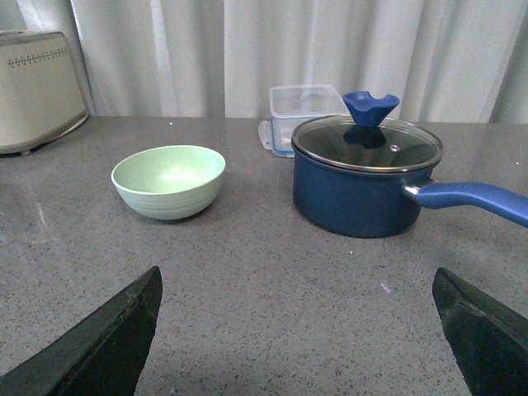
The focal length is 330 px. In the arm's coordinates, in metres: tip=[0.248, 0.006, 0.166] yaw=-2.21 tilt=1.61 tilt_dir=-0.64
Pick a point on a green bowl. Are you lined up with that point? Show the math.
Green bowl: pixel (169, 181)
Spot straight below the gripper: below the image
Error right in the image ≈ -0.144 m
Error up in the image ≈ 0.334 m
Image right, in the arm's axes = (cos(yaw), sin(yaw)) = (cos(-2.21), sin(-2.21)) = (-0.597, -0.803)
Image up, in the arm's axes = (-sin(yaw), cos(yaw)) = (0.803, -0.597)
Move = error right × image right + error up × image up = -0.144 × (-0.597, -0.803) + 0.334 × (0.803, -0.597) = (0.354, -0.084) m
New position = tip + move = (0.248, 0.006) + (0.354, -0.084) = (0.602, -0.078) m
Length of the move = √(0.354² + (-0.084)²) = 0.364 m
Lined up (within 0.02 m)? 0.364 ≥ 0.02, so no
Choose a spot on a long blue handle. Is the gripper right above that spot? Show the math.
Long blue handle: pixel (474, 200)
Spot straight below the gripper: below the image
Error right in the image ≈ 0.162 m
Error up in the image ≈ 0.159 m
Image right, in the arm's axes = (cos(yaw), sin(yaw)) = (cos(-2.21), sin(-2.21)) = (-0.597, -0.803)
Image up, in the arm's axes = (-sin(yaw), cos(yaw)) = (0.803, -0.597)
Move = error right × image right + error up × image up = 0.162 × (-0.597, -0.803) + 0.159 × (0.803, -0.597) = (0.031, -0.225) m
New position = tip + move = (0.248, 0.006) + (0.031, -0.225) = (0.279, -0.219) m
Length of the move = √(0.031² + (-0.225)²) = 0.227 m
Lined up (within 0.02 m)? 0.227 ≥ 0.02, so no
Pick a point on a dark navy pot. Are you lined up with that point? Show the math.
Dark navy pot: pixel (367, 175)
Spot straight below the gripper: below the image
Error right in the image ≈ 0.088 m
Error up in the image ≈ 0.212 m
Image right, in the arm's axes = (cos(yaw), sin(yaw)) = (cos(-2.21), sin(-2.21)) = (-0.597, -0.803)
Image up, in the arm's axes = (-sin(yaw), cos(yaw)) = (0.803, -0.597)
Move = error right × image right + error up × image up = 0.088 × (-0.597, -0.803) + 0.212 × (0.803, -0.597) = (0.118, -0.197) m
New position = tip + move = (0.248, 0.006) + (0.118, -0.197) = (0.366, -0.191) m
Length of the move = √(0.118² + (-0.197)²) = 0.230 m
Lined up (within 0.02 m)? 0.230 ≥ 0.02, so no
